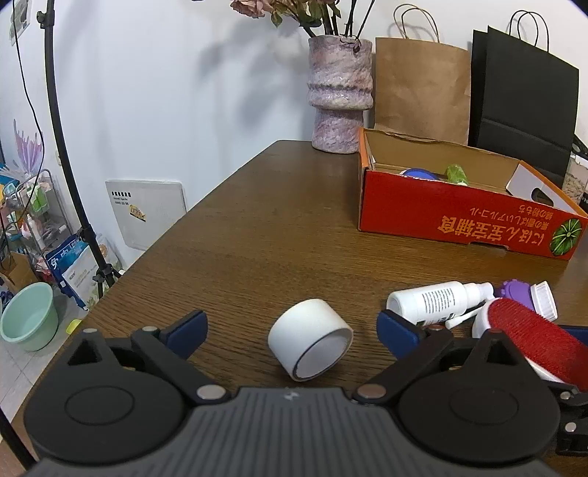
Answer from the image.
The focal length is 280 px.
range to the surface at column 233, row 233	28.6 cm
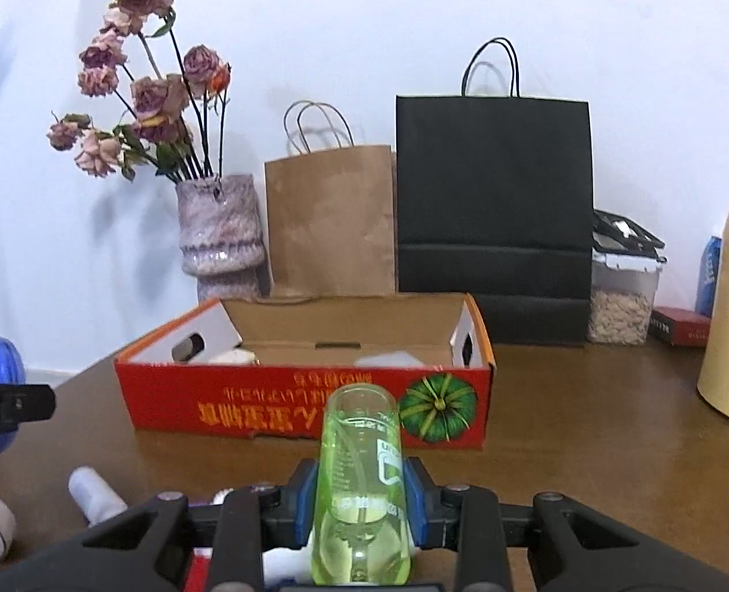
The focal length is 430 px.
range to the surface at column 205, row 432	34.1 cm
